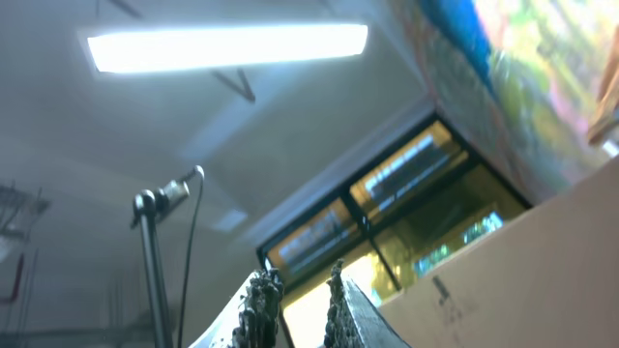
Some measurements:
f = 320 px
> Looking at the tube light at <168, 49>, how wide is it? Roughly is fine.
16 cm.
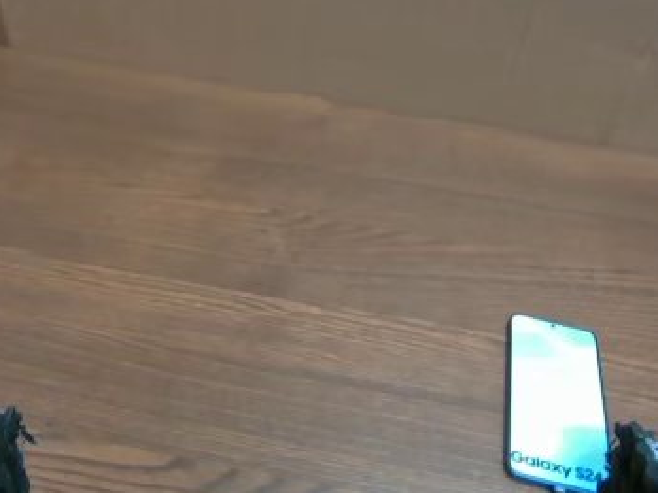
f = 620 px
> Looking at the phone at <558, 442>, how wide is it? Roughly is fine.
8 cm.
